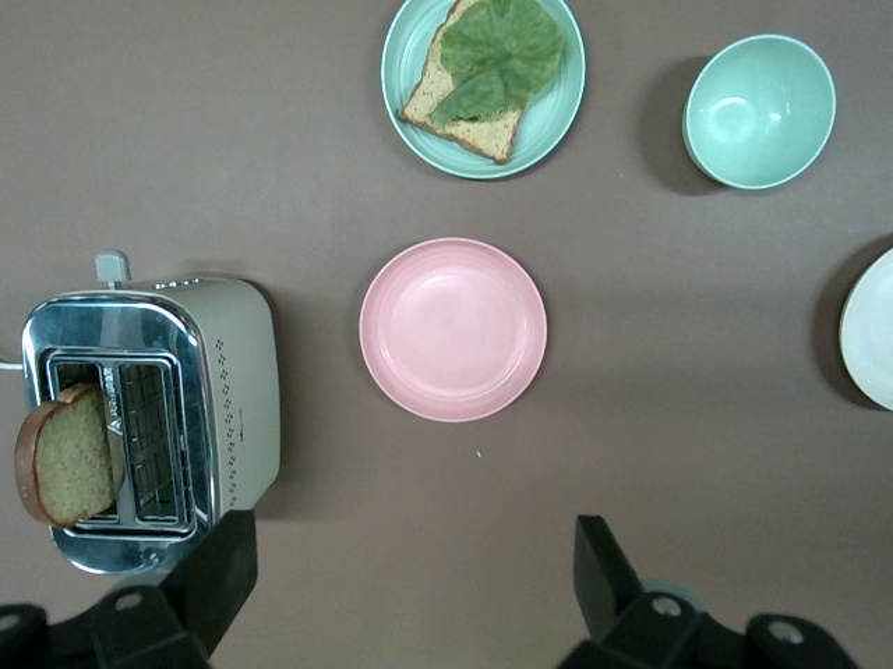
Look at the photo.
[request] Is nudging the toaster to the right in the camera frame the way to close the gap between it and the gripper?
[reply] yes
[request] Is the right half of the image free of the toaster?
[reply] yes
